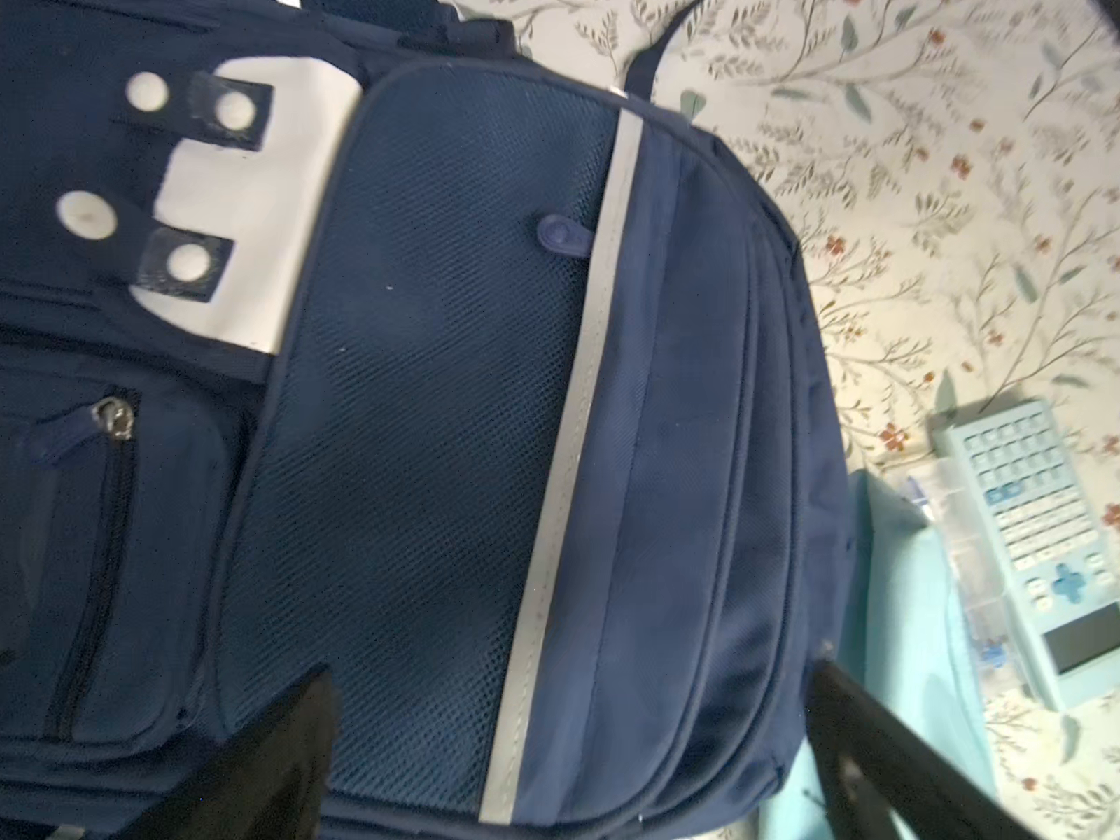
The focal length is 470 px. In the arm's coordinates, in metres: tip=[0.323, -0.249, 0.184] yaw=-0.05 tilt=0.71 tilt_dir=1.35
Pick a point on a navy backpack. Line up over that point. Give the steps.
Navy backpack: pixel (365, 377)
Going straight down, the gripper lands at: (545, 640)
Offset right in the image ~ -0.058 m
Offset up in the image ~ 0.073 m
Image right, in the arm's axes = (cos(yaw), sin(yaw)) = (cos(-0.05), sin(-0.05)) = (0.999, -0.050)
Image up, in the arm's axes = (-sin(yaw), cos(yaw)) = (0.050, 0.999)
Move = offset right * image right + offset up * image up = -0.058 * (0.999, -0.050) + 0.073 * (0.050, 0.999) = (-0.054, 0.076) m
New position = tip + move = (0.323, -0.249) + (-0.054, 0.076) = (0.269, -0.173) m
Length of the move = sqrt((-0.054)**2 + 0.076**2) = 0.093 m
Already lined up (within 0.02 m)? 0.093 >= 0.02, so no
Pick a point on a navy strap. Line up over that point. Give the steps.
Navy strap: pixel (640, 80)
Going straight down, the gripper lands at: (545, 640)
Offset right in the image ~ 0.072 m
Offset up in the image ~ 0.305 m
Image right, in the arm's axes = (cos(yaw), sin(yaw)) = (cos(-0.05), sin(-0.05)) = (0.999, -0.050)
Image up, in the arm's axes = (-sin(yaw), cos(yaw)) = (0.050, 0.999)
Move = offset right * image right + offset up * image up = 0.072 * (0.999, -0.050) + 0.305 * (0.050, 0.999) = (0.087, 0.301) m
New position = tip + move = (0.323, -0.249) + (0.087, 0.301) = (0.410, 0.052) m
Length of the move = sqrt(0.087**2 + 0.301**2) = 0.313 m
Already lined up (within 0.02 m)? 0.313 >= 0.02, so no
